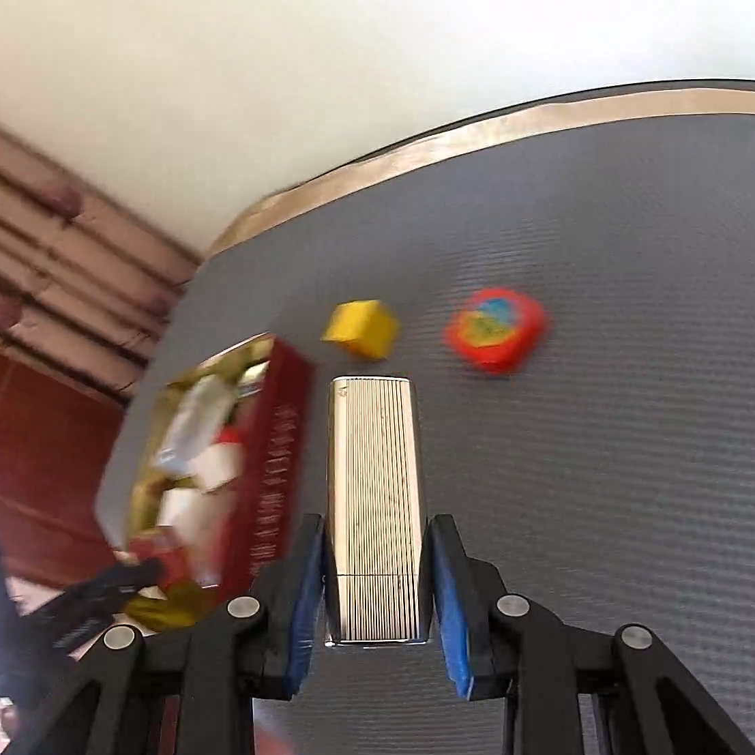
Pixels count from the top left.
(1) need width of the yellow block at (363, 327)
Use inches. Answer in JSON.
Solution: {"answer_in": 2}
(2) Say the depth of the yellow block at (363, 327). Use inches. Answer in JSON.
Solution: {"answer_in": 11}
